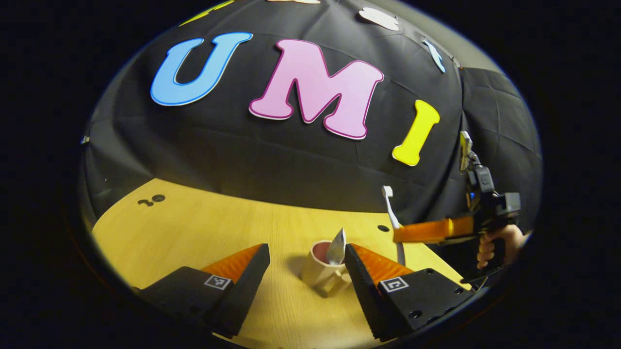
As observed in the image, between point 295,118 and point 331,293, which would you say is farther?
point 295,118

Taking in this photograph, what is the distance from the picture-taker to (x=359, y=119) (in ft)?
1.415

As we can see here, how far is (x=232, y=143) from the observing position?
409 millimetres

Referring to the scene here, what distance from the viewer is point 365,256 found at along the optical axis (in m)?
0.114

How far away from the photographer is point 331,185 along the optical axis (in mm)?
538

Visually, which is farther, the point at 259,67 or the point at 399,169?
the point at 399,169

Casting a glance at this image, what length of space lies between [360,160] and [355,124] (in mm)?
137

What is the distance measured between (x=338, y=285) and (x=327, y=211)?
40.2 cm

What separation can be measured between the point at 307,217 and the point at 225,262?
43.0 cm

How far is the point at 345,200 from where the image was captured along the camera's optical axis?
0.582m

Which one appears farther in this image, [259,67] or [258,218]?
[258,218]

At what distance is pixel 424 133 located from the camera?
481mm

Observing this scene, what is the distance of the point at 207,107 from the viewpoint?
1.071 ft

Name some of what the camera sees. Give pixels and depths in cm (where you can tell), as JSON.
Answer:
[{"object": "toothpaste", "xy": [336, 248]}, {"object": "cup", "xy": [321, 267], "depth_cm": 21.5}, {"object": "desktop", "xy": [204, 232], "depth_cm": 30.4}]

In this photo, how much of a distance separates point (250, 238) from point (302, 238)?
145 mm

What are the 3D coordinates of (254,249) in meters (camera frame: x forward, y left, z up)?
(0.123, 0.051, -0.075)

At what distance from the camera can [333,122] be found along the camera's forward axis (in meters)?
0.425

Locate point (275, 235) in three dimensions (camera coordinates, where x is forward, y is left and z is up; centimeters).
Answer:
(38.9, 9.3, -17.6)
